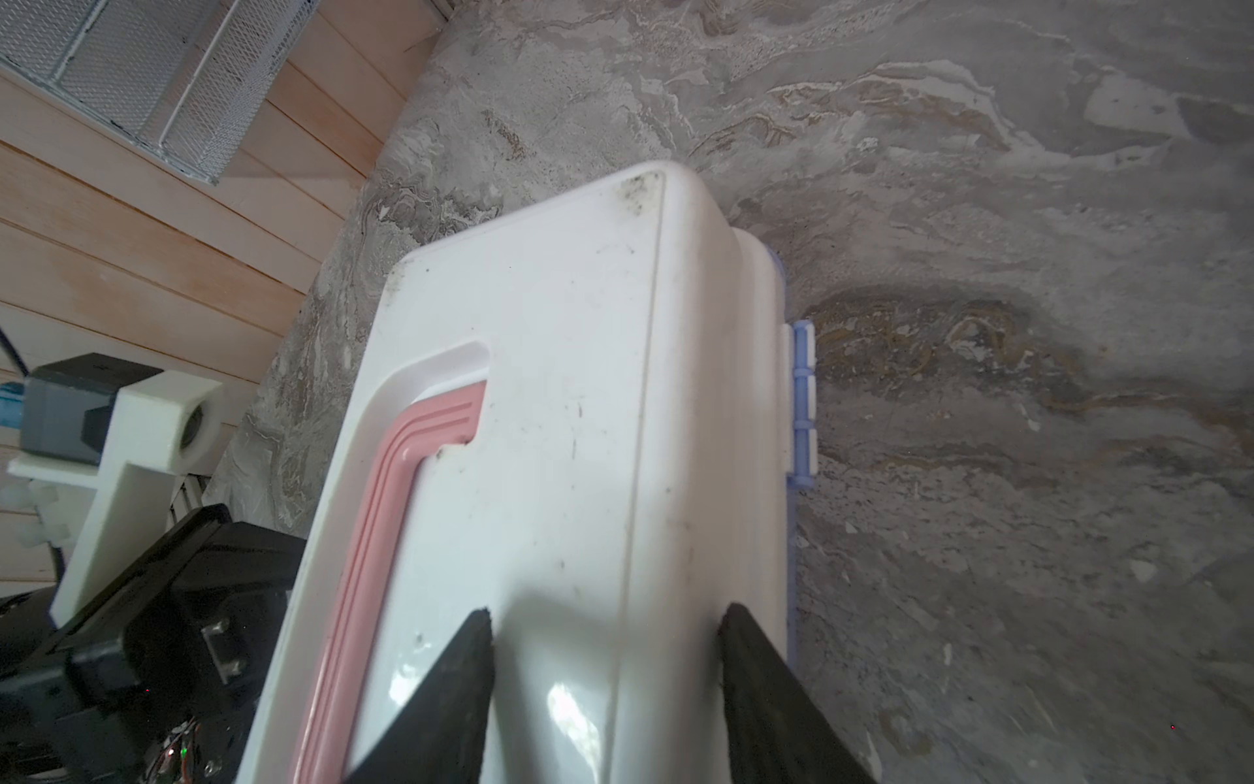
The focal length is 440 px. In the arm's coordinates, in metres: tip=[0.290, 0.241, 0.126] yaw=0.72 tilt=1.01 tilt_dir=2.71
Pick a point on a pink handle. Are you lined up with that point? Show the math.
Pink handle: at (441, 420)
Going straight down, the gripper lands at: (591, 634)
Error right in the picture ≈ -0.050 m
Error up in the picture ≈ 0.054 m
Picture right, in the arm's axes = (cos(yaw), sin(yaw)) = (cos(0.72), sin(0.72)) = (0.752, 0.659)
Picture up, in the arm's axes = (-sin(yaw), cos(yaw)) = (-0.659, 0.752)
Move = error right · picture right + error up · picture up = -0.050 · (0.752, 0.659) + 0.054 · (-0.659, 0.752) = (-0.073, 0.008) m
Goal = tip + move = (0.290, 0.241) + (-0.073, 0.008) = (0.217, 0.249) m
Distance to move = √((-0.073)² + 0.008²) = 0.073 m
Lined up (within 0.02 m)? 0.073 ≥ 0.02, so no
